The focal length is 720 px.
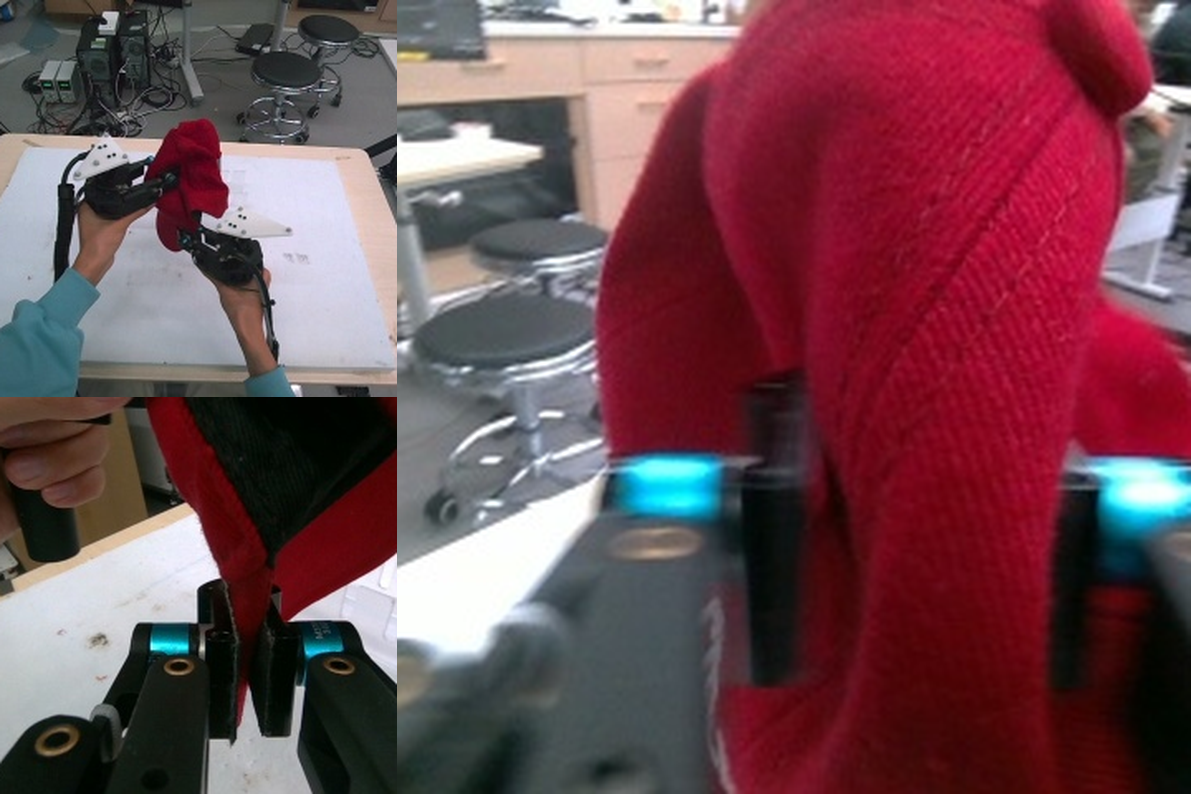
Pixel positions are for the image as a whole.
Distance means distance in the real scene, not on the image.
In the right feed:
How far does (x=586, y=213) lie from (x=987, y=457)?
113.02 inches

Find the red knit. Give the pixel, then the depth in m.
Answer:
(915, 412), 0.074 m

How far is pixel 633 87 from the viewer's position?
2679 mm

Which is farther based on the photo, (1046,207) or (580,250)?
(580,250)

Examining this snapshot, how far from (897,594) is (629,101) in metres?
2.912

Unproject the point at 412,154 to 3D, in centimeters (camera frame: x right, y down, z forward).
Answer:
(-76.4, -48.7, 145.9)

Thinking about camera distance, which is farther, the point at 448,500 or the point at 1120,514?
the point at 448,500

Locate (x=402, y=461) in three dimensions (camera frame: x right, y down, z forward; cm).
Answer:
(-87.8, 14.5, 163.8)

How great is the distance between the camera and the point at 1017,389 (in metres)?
0.071

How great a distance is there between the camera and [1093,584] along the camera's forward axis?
80mm

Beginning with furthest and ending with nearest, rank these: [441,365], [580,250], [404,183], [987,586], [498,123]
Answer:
1. [498,123]
2. [580,250]
3. [404,183]
4. [441,365]
5. [987,586]

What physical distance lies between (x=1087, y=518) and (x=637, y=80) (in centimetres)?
291.6

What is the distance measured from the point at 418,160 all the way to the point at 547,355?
54.6 centimetres

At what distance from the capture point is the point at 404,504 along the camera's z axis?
1.507 meters

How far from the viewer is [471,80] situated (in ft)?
7.531

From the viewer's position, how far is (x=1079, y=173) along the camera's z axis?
74 millimetres

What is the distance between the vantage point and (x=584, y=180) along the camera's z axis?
268.2cm

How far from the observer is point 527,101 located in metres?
2.432
